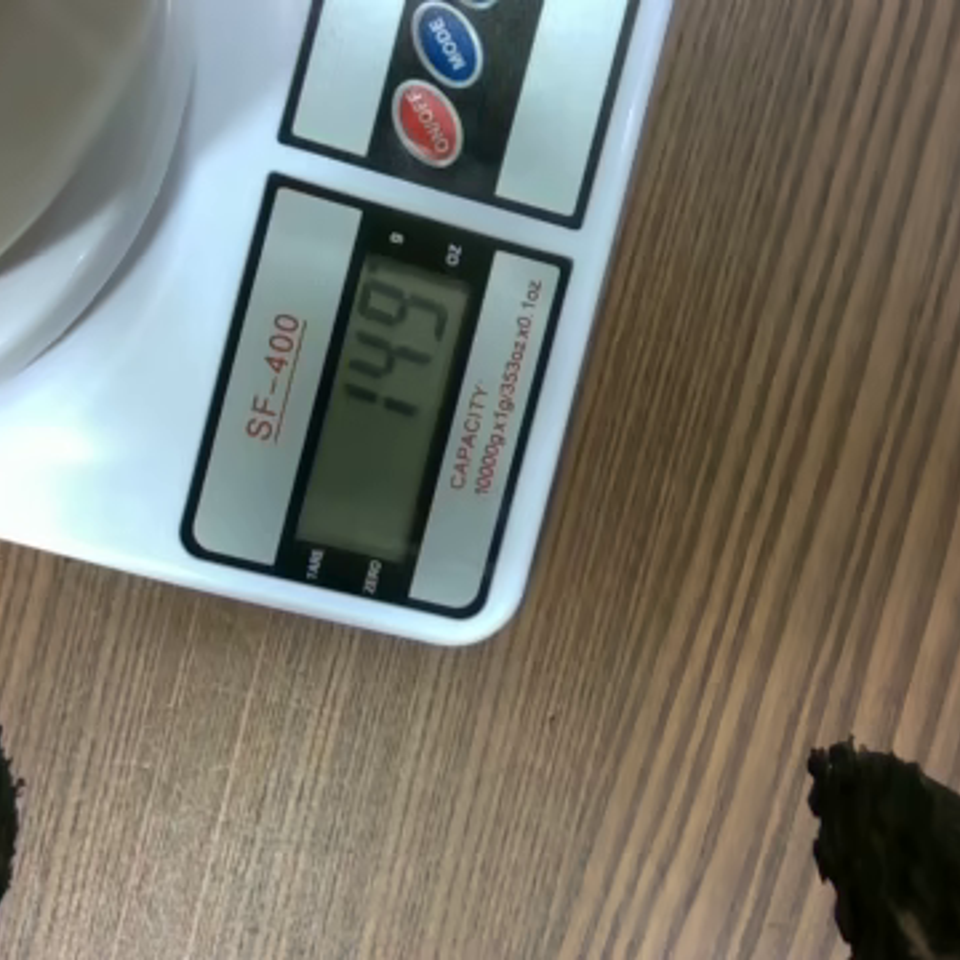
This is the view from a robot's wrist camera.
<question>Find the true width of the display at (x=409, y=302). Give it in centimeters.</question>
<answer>1.9 cm</answer>
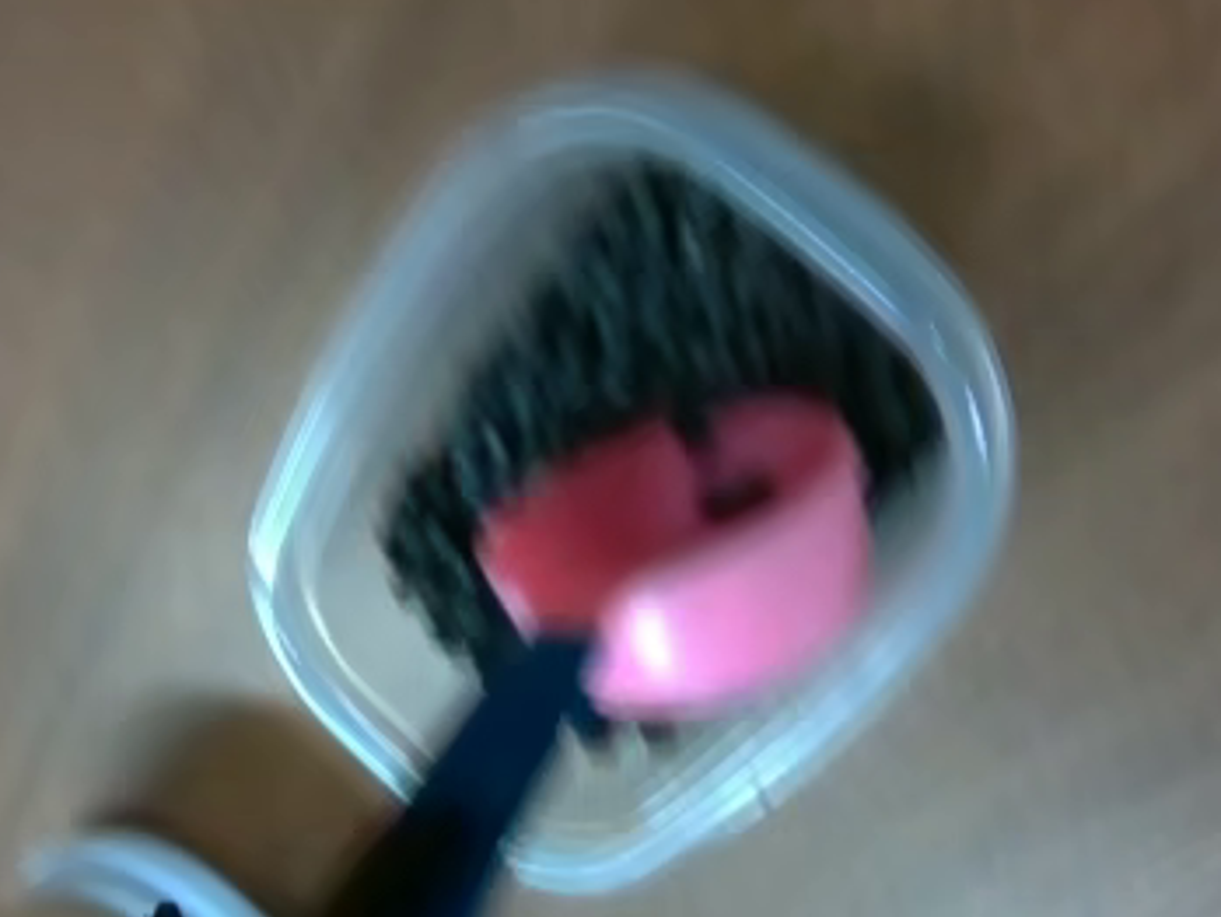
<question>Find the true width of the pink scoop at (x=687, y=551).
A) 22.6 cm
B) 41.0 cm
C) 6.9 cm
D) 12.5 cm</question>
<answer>C) 6.9 cm</answer>
